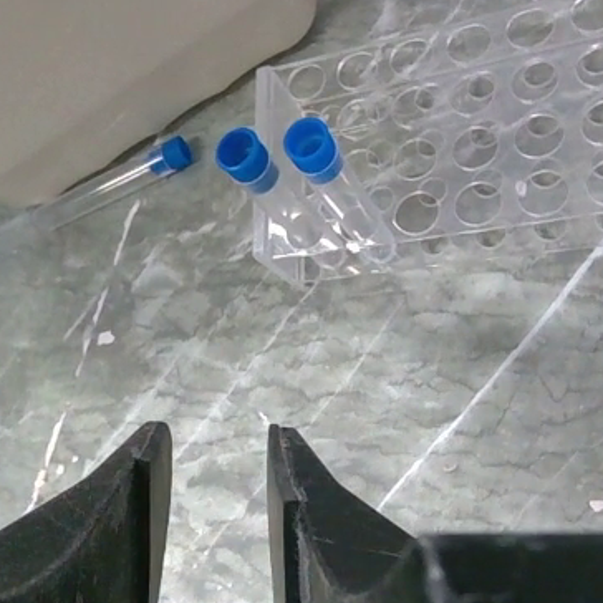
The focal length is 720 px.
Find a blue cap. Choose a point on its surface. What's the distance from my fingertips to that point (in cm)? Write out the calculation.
Where the fingertips would meet: pixel (218, 443), depth ≈ 14.9 cm
Blue cap: pixel (308, 141), depth ≈ 19.5 cm
Forward = object depth - fingertip depth = 19.5 - 14.9 = 4.6 cm
Right of the fingertips ≈ 2.3 cm
Down from the fingertips ≈ -7.6 cm
Distance = √(forward² + right² + down²) = √(4.6² + 2.3² + (-7.6)²) = 9.2 cm
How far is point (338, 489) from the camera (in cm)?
10.7
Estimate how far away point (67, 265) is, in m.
0.334
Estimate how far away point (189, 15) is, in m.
0.257
